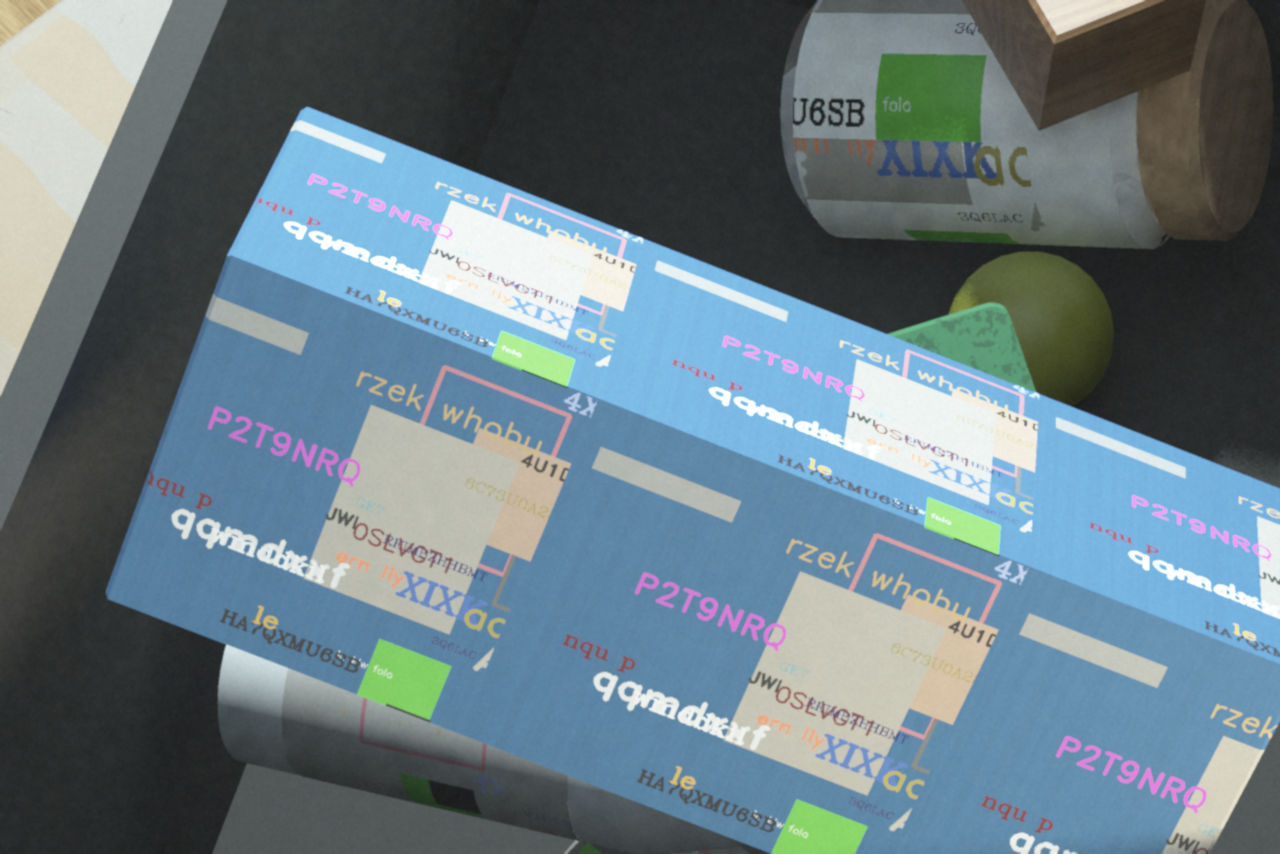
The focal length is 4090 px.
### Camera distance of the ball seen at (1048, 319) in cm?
95.9cm.

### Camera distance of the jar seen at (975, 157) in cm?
95.4cm.

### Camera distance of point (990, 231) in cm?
97.0cm.

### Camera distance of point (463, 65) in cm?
99.2cm.

